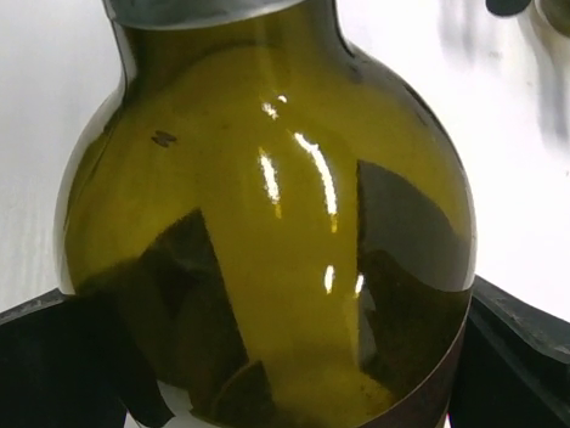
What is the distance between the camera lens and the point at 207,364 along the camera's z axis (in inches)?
3.22

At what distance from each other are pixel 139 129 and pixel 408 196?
1.72 inches

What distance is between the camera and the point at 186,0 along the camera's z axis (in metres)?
0.069

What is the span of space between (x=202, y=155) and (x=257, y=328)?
2.7 cm

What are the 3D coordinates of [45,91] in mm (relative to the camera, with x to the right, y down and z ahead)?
(-117, -60, 257)

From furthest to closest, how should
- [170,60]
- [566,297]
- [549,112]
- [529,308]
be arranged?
[549,112]
[566,297]
[529,308]
[170,60]

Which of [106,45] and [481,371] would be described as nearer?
[481,371]

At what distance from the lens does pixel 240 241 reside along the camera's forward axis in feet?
0.250

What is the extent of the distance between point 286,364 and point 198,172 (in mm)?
32

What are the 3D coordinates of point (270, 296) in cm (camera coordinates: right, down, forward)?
(-0.2, 1.2, 7.8)

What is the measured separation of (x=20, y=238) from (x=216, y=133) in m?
0.191

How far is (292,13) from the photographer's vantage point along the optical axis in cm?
7.2

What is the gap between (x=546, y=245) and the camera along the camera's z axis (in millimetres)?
350

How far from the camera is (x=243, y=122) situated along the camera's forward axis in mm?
74

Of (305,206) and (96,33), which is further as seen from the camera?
(96,33)

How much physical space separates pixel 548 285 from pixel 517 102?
139mm

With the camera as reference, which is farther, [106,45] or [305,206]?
[106,45]

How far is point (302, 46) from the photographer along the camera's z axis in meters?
0.075

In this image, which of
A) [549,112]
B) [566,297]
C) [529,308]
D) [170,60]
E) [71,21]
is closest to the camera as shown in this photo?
[170,60]

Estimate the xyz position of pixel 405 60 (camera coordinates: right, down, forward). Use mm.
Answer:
(83, -106, 357)

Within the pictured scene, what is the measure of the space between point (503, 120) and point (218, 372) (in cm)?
35.1

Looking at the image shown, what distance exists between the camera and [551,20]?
40.4 cm

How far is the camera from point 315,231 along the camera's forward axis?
7.7 cm
